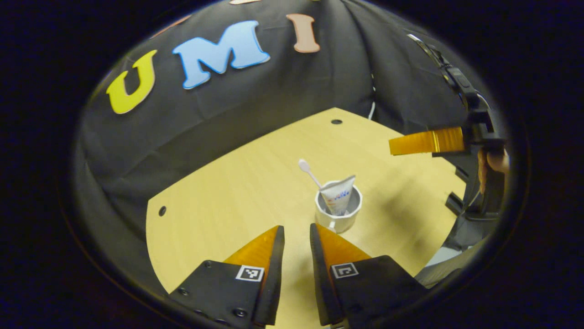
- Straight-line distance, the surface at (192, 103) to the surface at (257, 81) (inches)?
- around 9.2 inches
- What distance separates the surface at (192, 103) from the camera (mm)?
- around 340 millimetres
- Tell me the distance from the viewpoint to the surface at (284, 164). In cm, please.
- around 35.1 centimetres
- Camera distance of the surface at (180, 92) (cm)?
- around 29.1 centimetres
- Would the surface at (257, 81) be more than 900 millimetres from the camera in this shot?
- no
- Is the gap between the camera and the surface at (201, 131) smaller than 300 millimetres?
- no
